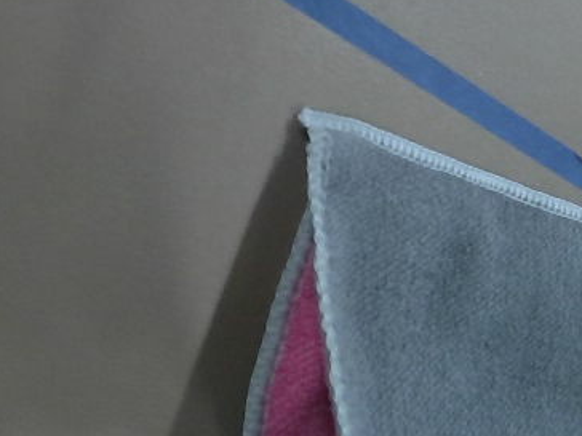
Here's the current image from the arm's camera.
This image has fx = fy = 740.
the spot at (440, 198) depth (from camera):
20 cm
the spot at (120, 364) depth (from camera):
17 cm
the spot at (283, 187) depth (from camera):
19 cm
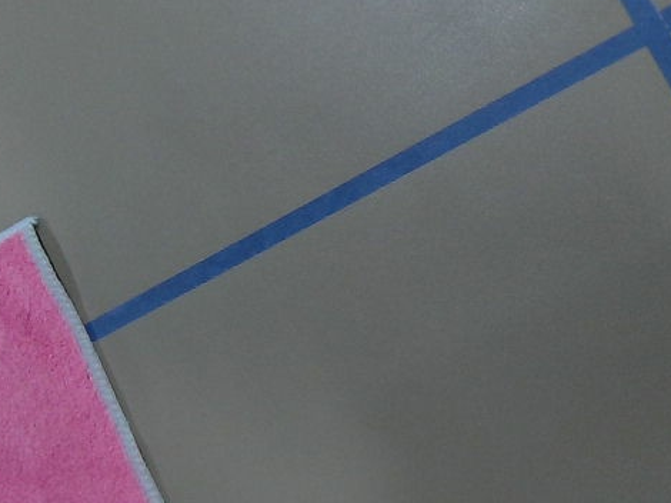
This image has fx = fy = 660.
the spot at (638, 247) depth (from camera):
26 cm
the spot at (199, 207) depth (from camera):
32 cm
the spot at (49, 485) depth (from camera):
32 cm
